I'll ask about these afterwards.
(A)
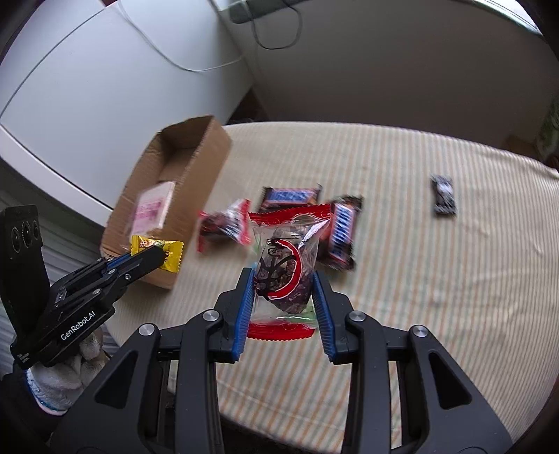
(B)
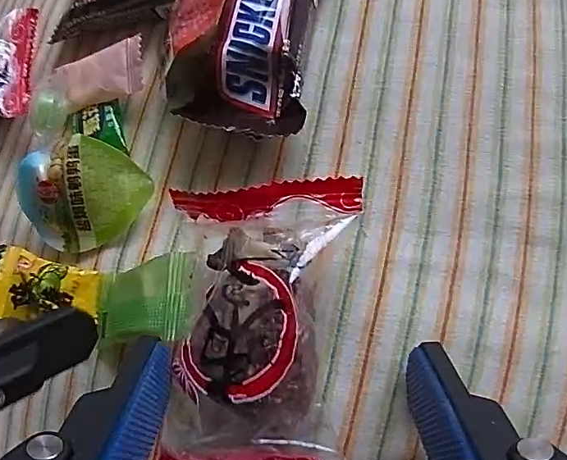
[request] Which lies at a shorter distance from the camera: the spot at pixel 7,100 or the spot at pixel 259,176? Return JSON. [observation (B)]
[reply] {"estimate": "spot at pixel 259,176"}
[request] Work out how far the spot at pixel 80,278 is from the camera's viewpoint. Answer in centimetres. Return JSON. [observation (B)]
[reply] {"estimate_cm": 15.2}
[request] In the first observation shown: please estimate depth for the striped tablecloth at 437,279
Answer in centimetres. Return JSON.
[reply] {"estimate_cm": 16.3}
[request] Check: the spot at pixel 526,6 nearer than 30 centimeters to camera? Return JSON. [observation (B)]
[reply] {"estimate": true}
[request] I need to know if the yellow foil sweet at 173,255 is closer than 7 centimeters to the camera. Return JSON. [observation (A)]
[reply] {"estimate": false}
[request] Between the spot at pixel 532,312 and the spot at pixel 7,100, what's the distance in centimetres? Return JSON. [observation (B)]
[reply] {"estimate_cm": 19.9}
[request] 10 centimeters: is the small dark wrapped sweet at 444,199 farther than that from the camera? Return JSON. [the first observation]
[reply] {"estimate": true}
